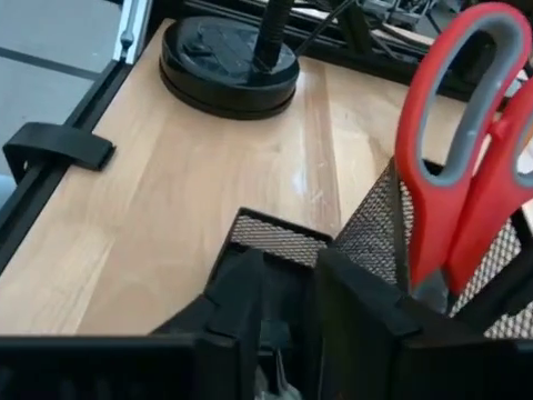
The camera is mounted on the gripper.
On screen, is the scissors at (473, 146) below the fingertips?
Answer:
no
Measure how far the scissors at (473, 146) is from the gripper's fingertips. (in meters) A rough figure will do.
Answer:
roughly 0.08 m
